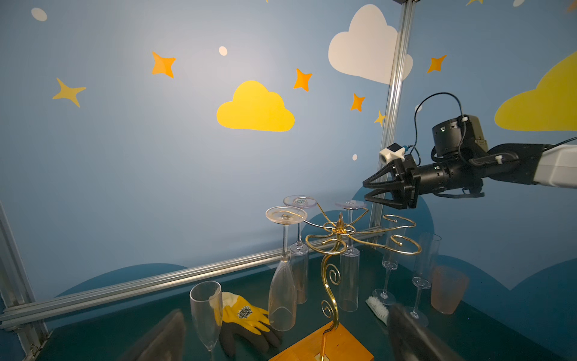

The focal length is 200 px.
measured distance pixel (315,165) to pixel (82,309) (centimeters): 77.1
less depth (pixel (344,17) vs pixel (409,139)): pixel (344,17)
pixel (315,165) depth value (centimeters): 76.8
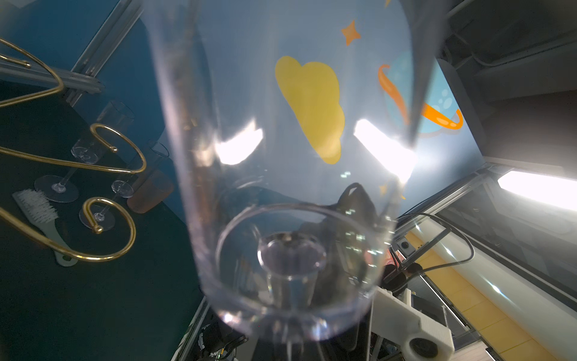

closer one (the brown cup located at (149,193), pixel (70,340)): pixel (70,340)
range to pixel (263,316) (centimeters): 9.0
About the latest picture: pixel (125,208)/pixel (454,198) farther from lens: pixel (454,198)
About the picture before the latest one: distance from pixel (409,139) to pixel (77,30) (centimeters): 101.7
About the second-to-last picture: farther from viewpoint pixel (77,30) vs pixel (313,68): pixel (313,68)
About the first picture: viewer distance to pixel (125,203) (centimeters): 52.7
